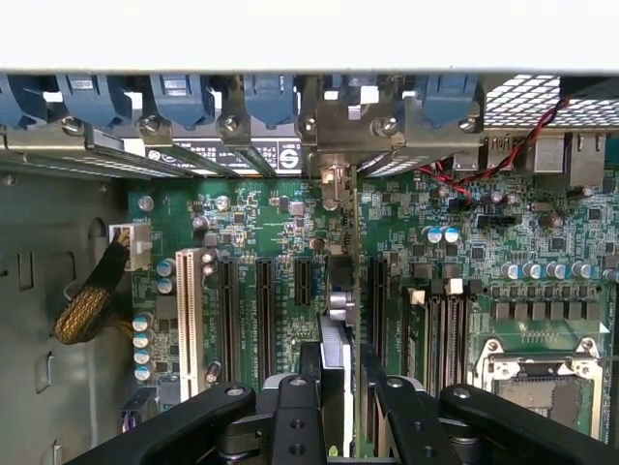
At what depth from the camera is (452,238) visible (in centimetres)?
20.3

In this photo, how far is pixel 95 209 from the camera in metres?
0.187

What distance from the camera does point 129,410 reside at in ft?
0.625

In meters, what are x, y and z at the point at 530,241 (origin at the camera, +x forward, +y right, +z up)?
(0.212, 0.124, -0.003)

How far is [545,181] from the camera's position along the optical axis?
0.201m

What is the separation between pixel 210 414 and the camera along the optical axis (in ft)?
0.294

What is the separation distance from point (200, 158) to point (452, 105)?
3.29 inches

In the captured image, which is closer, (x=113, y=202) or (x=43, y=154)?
(x=43, y=154)

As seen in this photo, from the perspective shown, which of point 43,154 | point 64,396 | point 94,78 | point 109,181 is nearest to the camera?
point 94,78

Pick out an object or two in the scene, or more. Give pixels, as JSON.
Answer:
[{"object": "gpu", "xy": [350, 292]}, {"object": "braided cable", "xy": [87, 306]}]

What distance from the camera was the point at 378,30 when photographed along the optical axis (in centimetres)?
5.5

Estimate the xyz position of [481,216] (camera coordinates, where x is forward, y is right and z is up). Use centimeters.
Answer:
(20.8, 9.5, 1.1)

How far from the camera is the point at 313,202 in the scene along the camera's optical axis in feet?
0.684

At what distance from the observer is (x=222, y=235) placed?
0.684ft

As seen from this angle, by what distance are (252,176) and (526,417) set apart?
15.9 centimetres

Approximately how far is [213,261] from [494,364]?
166mm

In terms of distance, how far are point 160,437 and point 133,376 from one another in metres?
0.158

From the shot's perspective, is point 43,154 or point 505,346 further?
point 505,346
